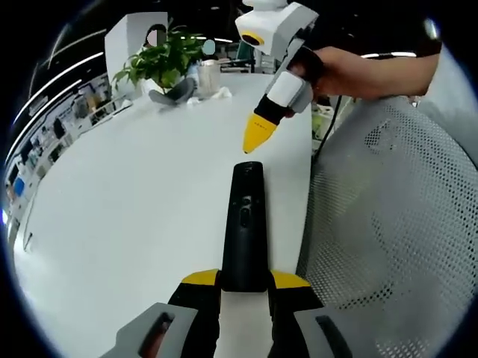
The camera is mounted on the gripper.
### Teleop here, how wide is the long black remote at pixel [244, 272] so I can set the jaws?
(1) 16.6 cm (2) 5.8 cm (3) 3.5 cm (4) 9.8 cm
3

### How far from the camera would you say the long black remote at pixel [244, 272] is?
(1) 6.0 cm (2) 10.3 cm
2

